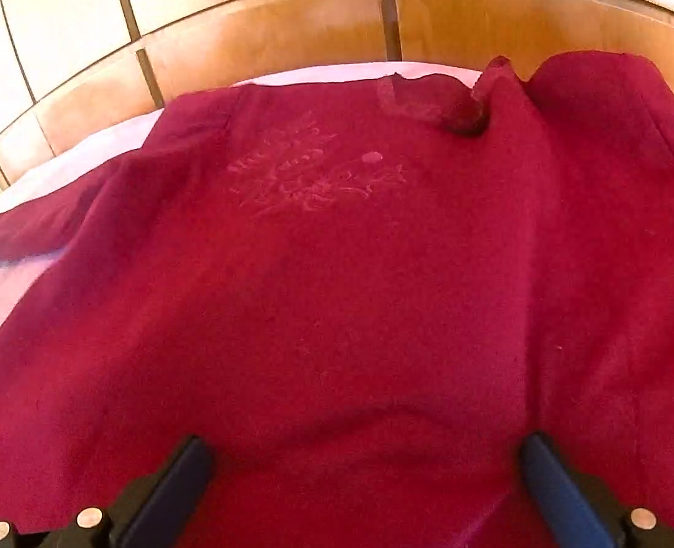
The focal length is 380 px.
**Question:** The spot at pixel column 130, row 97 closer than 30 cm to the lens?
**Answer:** no

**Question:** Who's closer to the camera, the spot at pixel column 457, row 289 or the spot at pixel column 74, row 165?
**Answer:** the spot at pixel column 457, row 289

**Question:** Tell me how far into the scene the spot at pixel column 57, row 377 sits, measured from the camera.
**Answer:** 13.4 cm

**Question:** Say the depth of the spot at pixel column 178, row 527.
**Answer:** 7.6 cm

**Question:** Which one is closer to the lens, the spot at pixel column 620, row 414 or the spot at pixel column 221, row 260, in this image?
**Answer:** the spot at pixel column 620, row 414

